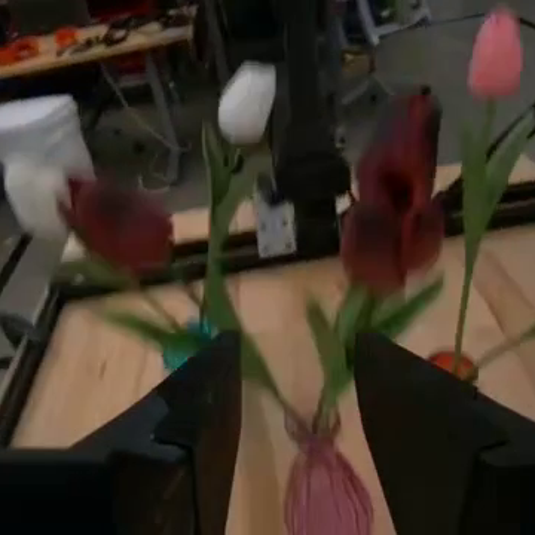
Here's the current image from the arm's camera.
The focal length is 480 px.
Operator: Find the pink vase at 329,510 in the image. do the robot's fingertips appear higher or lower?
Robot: The robot's fingertips are higher in the image.
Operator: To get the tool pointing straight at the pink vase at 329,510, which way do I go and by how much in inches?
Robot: Getting the TCP in line with the pink vase at 329,510 takes 1.5 inches to the right and 8.8 inches down.
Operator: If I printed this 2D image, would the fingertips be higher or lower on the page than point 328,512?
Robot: The fingertips are higher in the 2D image.
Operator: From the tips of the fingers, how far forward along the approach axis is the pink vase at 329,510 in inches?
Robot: Looking down the gripper's axis, the fingertips are behind the pink vase at 329,510 by 6.7 inches.
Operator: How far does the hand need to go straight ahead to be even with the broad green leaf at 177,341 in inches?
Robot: The along-axis distance from the fingertips to the broad green leaf at 177,341 works out to 4.4 inches.
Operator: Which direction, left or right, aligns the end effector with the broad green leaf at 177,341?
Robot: Horizontally, the broad green leaf at 177,341 is offset from the gripper to the left.
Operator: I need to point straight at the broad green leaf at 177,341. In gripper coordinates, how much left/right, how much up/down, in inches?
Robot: The alignment correction needed for the broad green leaf at 177,341 in gripper coordinates is 2.0 inches to the left and 2.2 inches down.
